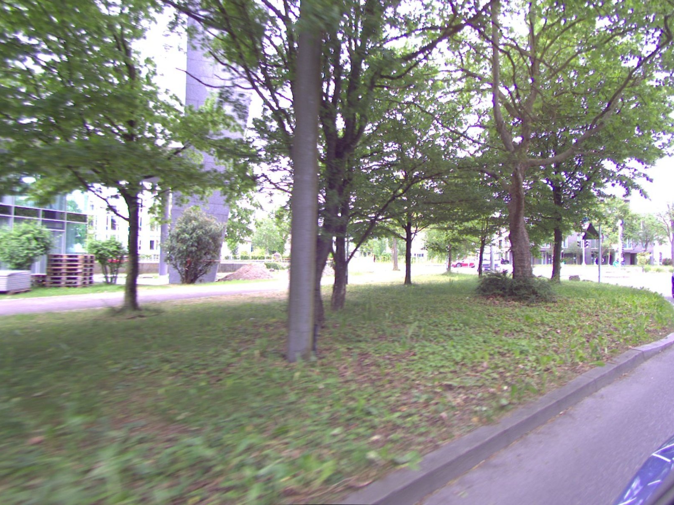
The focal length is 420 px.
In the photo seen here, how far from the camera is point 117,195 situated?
307 inches

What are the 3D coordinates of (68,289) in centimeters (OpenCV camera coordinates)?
(-882, 117, 1360)

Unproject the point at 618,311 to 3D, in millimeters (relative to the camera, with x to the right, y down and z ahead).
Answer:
(6330, 1267, 9541)

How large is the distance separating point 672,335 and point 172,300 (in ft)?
37.4

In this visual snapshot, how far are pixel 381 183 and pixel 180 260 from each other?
9.17 metres

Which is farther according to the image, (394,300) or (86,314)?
(394,300)

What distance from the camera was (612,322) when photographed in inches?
317

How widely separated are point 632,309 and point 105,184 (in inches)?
445

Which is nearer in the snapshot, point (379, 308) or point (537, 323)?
point (537, 323)

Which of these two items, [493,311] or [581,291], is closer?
[493,311]

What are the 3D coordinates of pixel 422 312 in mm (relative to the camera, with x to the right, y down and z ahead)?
(1865, 1259, 9168)

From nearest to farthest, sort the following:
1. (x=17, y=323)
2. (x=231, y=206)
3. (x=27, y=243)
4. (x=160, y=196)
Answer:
(x=17, y=323) → (x=160, y=196) → (x=231, y=206) → (x=27, y=243)

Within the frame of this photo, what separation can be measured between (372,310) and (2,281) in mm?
10804

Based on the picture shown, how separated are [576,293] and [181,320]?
36.3 feet

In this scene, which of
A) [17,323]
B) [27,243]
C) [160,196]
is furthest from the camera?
[27,243]

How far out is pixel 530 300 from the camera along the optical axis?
10.9 metres

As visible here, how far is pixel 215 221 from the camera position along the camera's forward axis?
72.3 feet

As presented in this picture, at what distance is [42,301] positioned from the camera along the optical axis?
11256mm

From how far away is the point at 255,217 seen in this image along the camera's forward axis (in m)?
32.6

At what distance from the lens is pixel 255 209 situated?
33.3 m

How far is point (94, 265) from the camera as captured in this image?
14.8 meters

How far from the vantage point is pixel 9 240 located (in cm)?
1349

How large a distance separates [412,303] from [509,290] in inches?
116
